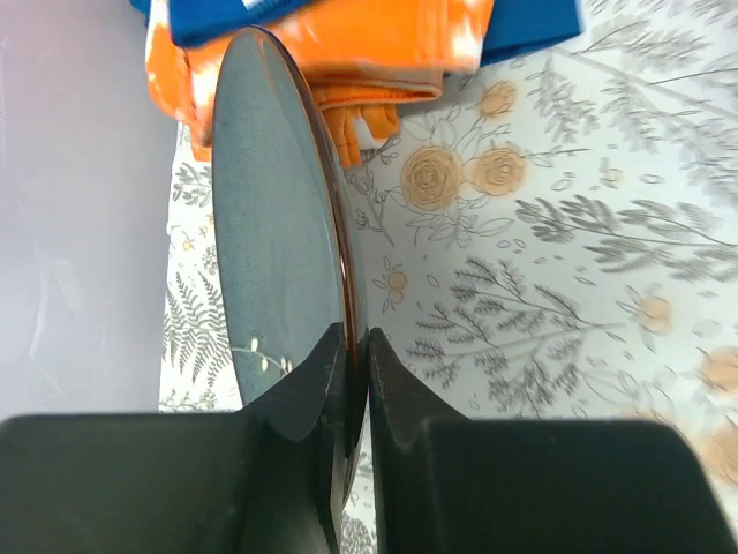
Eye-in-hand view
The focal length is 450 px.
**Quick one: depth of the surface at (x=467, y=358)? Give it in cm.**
26.4 centimeters

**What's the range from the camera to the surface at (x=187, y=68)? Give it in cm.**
28.2 centimeters

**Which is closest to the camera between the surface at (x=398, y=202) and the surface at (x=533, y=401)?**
The surface at (x=533, y=401)

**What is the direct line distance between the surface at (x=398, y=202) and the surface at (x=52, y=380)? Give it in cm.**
33.1 centimeters

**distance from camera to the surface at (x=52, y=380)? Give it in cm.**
38.2 centimeters

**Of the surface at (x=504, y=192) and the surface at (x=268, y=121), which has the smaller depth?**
The surface at (x=268, y=121)

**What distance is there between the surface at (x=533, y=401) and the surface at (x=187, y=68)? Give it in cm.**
28.7 centimeters

